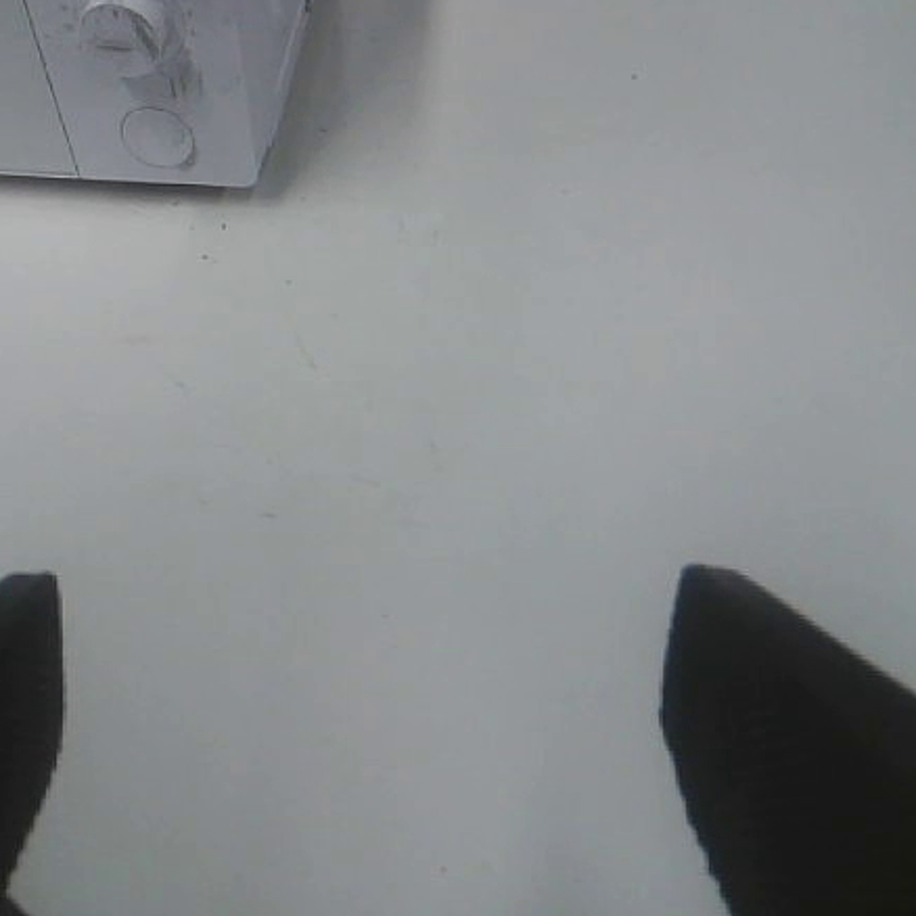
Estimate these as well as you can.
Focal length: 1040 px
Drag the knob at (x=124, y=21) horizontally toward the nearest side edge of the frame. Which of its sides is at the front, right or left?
Left.

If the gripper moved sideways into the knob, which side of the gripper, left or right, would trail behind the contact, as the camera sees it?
Right.

